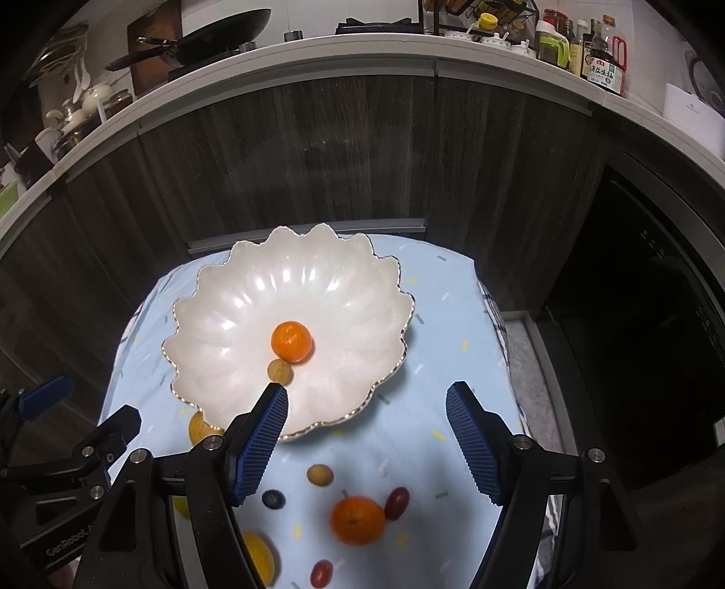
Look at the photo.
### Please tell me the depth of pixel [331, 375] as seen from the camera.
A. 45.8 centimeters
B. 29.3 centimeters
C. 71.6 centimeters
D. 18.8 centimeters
B

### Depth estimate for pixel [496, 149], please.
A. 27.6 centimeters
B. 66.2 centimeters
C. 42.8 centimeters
C

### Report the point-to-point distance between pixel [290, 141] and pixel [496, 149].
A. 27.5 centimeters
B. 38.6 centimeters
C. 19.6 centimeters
B

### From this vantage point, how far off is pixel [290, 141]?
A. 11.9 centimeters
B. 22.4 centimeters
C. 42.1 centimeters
C

